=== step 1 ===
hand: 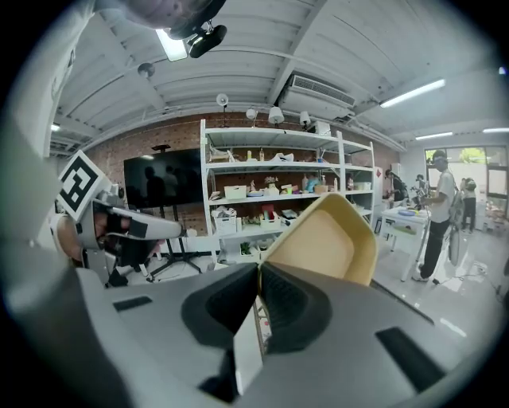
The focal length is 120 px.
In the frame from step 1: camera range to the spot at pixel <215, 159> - 140 cm
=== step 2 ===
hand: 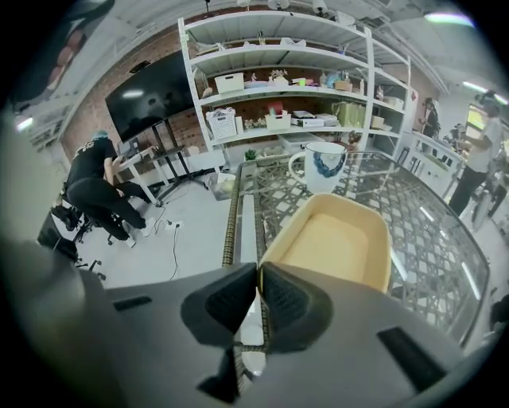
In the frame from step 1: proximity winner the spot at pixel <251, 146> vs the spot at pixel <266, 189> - The spot at pixel <266, 189>
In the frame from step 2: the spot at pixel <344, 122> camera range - 112 cm
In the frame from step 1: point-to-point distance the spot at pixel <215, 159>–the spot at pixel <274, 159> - 82 cm
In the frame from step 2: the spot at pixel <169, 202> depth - 151 cm
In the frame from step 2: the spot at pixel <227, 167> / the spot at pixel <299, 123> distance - 100 cm
